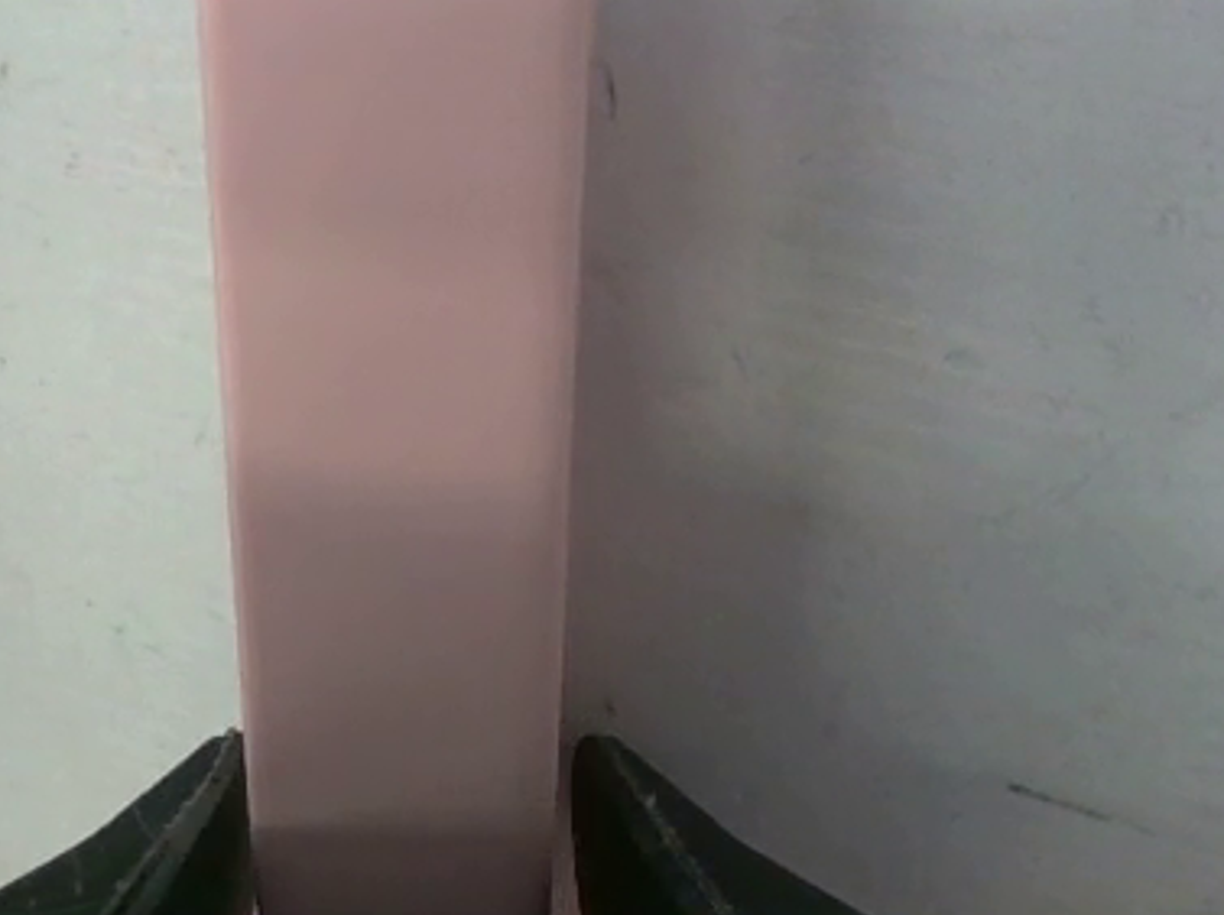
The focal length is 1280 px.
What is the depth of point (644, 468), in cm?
13.1
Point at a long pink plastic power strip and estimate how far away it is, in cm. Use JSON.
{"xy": [391, 27], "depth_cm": 8.9}
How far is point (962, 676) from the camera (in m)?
0.122
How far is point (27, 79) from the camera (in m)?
0.150
